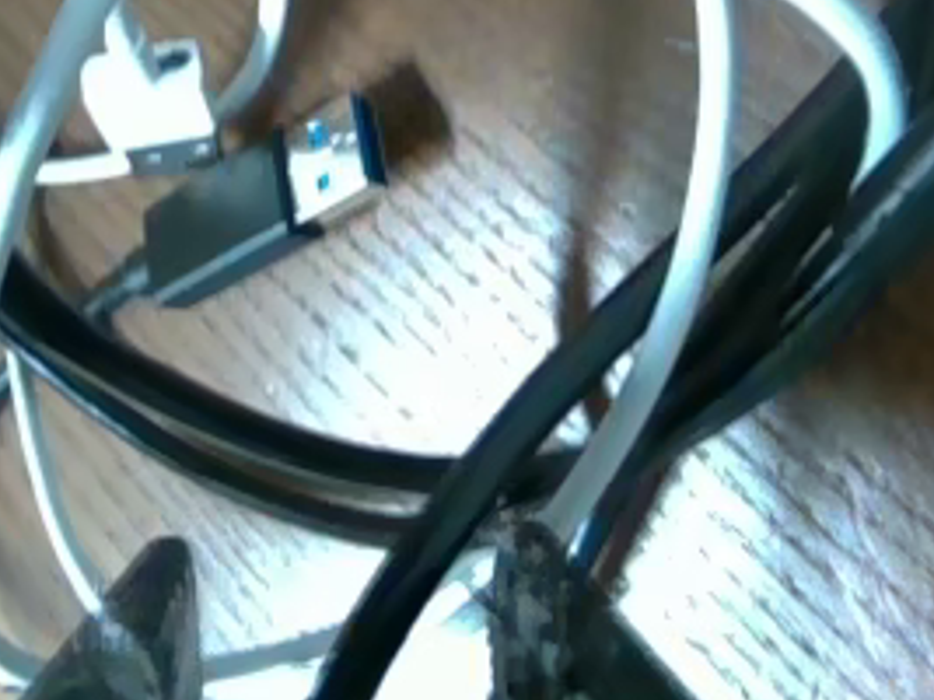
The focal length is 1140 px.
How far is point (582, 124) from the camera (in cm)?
12.4
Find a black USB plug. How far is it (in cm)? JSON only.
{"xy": [253, 208], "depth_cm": 14.2}
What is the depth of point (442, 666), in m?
0.141
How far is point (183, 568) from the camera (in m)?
0.089
